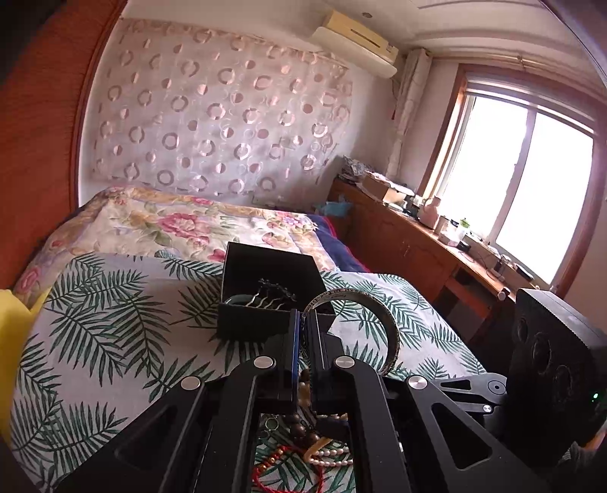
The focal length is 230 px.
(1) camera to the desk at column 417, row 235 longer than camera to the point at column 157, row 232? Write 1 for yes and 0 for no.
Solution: 1
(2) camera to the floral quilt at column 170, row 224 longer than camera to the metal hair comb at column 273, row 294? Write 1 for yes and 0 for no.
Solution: 1
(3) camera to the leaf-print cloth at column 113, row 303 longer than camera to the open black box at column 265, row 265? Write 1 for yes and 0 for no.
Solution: 0
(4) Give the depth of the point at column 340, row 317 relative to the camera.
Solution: 34 centimetres
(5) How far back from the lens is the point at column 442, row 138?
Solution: 158 centimetres
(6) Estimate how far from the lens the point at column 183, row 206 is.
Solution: 114 centimetres
